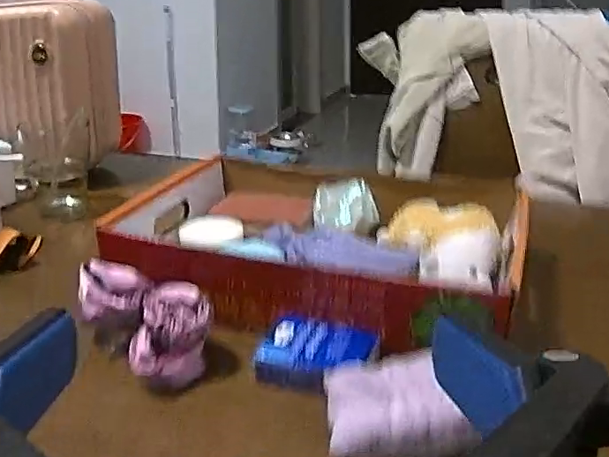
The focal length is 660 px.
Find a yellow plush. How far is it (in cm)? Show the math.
Location: (419, 222)
Edge pixels: (381, 231), (487, 210)
Size in the image = √((487 - 381)² + (231 - 210)²) = 108 px
Actual size ≈ 9.9 cm
Distance from the camera = focal length × actual size / size in the image = 660 × 9.9 / 108 = 60.5 cm
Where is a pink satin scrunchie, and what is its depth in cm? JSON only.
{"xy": [164, 354], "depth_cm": 43.2}
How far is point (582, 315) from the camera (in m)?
0.49
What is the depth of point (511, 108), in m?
1.20
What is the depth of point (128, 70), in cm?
323.9
